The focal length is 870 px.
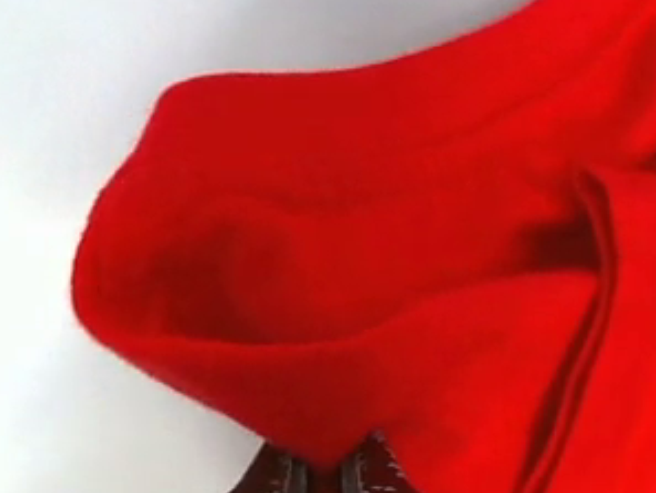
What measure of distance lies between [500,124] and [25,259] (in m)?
0.105

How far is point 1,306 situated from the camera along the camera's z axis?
18.9 centimetres

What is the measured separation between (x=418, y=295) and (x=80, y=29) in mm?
93

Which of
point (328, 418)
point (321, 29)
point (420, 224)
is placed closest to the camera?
point (328, 418)

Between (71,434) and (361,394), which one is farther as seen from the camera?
(71,434)

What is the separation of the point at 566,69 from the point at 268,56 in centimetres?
6.5

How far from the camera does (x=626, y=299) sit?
0.173m

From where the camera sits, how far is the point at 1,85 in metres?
0.188

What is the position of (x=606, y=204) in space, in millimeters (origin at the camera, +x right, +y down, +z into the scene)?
(56, -8, 173)

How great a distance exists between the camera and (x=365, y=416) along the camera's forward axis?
0.499 feet

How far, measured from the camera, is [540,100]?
0.580 feet

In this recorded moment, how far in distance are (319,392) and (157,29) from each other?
0.301 feet

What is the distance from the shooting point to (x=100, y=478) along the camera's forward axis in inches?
7.58

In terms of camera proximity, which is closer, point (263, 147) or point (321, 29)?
point (263, 147)

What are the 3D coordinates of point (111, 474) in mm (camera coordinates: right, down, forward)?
(-49, 52, 193)

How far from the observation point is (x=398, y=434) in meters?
0.156

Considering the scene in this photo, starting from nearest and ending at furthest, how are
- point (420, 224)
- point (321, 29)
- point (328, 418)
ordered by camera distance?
point (328, 418) → point (420, 224) → point (321, 29)

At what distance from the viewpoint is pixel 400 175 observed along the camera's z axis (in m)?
0.172

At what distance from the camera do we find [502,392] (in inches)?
6.60

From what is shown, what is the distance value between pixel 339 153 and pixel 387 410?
0.166 ft

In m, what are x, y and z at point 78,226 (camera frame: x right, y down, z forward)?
(-0.055, -0.004, 0.191)

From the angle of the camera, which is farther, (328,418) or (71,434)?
(71,434)

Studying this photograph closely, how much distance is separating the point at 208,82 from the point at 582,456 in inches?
4.12
